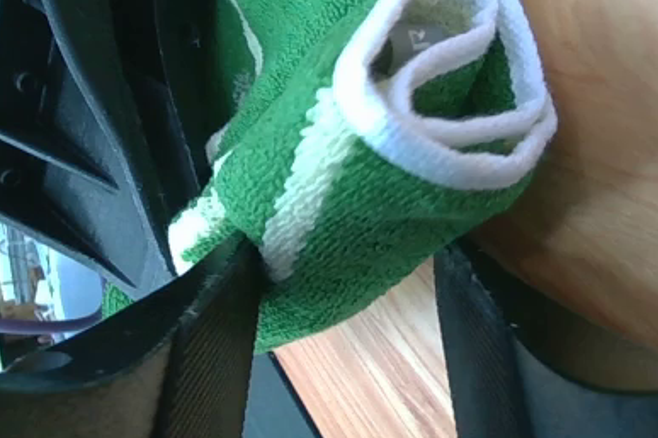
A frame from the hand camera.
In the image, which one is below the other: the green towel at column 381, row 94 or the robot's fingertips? The robot's fingertips.
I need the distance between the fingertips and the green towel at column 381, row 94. 5.5 centimeters.
